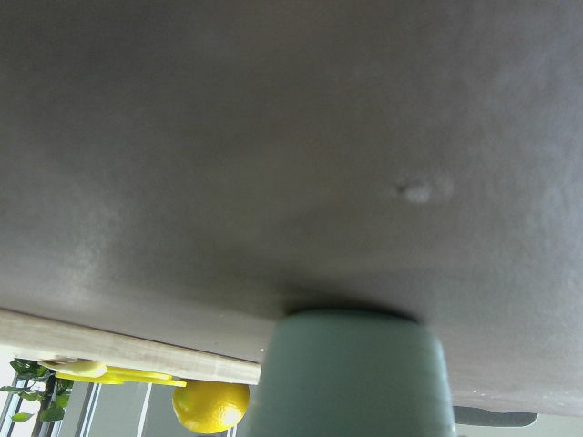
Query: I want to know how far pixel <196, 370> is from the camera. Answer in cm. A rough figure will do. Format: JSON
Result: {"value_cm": 30}
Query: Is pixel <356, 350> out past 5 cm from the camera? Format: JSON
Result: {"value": true}
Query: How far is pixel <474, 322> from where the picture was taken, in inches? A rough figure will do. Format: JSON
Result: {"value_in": 5}
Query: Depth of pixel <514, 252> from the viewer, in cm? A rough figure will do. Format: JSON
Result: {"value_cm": 7}
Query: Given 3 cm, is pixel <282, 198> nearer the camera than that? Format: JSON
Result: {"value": false}
